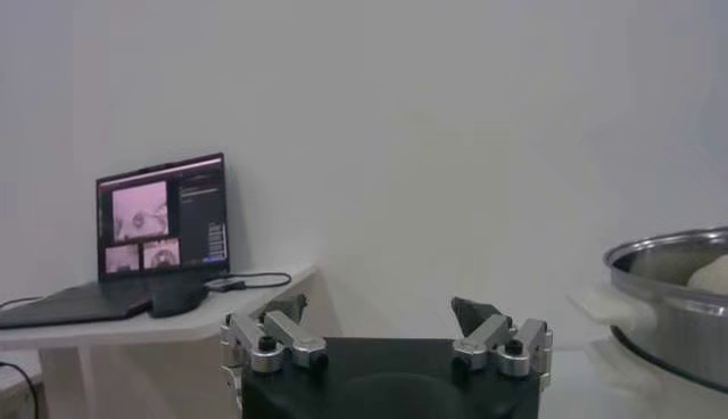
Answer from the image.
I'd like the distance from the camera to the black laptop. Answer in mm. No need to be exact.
About 820 millimetres.

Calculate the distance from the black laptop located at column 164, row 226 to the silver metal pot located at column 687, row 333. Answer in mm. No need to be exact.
About 876 millimetres.

